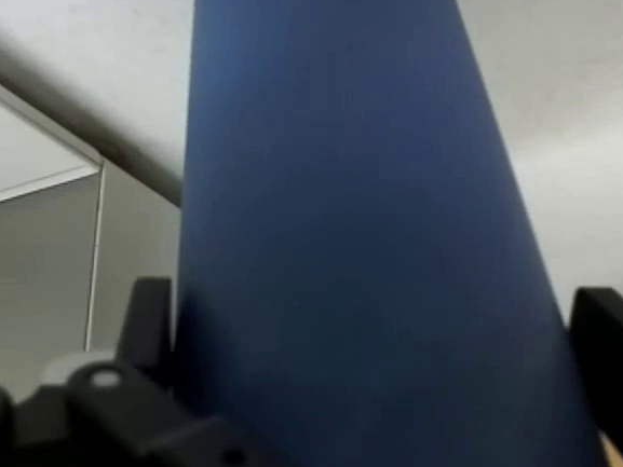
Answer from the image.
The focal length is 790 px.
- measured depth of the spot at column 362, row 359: 12.2 centimeters.
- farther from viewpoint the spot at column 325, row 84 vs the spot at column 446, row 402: The spot at column 325, row 84.
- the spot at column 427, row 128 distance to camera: 14.8 centimeters.
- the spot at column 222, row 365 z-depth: 12.9 centimeters.
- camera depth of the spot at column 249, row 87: 15.6 centimeters.
